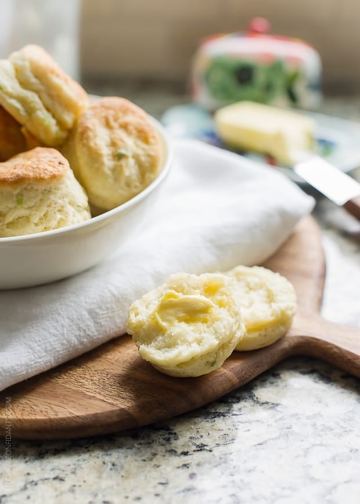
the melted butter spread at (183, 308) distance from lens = 540 millimetres
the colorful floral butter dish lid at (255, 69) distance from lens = 903 millimetres
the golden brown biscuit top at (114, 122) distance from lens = 608 millimetres
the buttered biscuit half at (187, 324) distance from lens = 536 millimetres
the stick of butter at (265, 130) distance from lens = 814 millimetres
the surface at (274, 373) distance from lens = 573 millimetres
